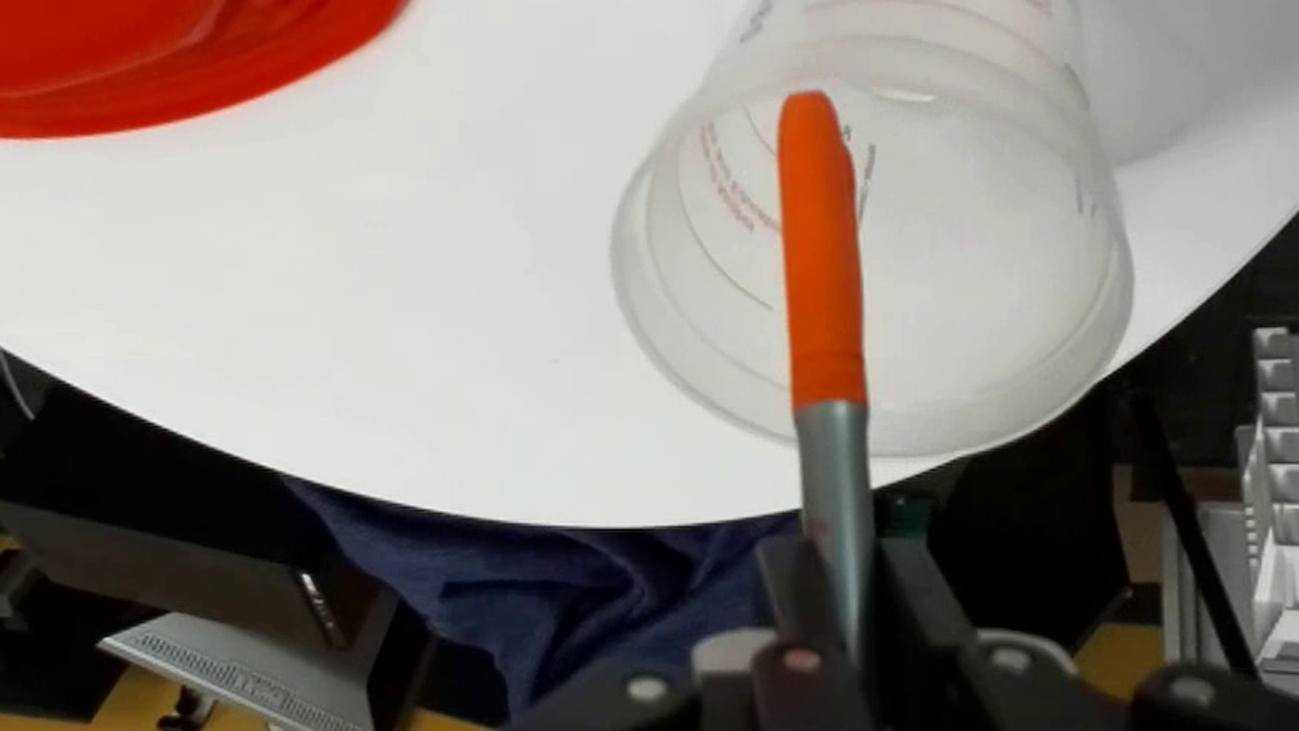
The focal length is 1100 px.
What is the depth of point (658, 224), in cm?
21.6
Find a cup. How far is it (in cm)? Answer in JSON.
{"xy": [999, 361], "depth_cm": 22.7}
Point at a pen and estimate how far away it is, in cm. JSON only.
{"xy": [813, 156], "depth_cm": 16.5}
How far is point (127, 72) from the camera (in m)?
0.331
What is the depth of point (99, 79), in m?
0.336
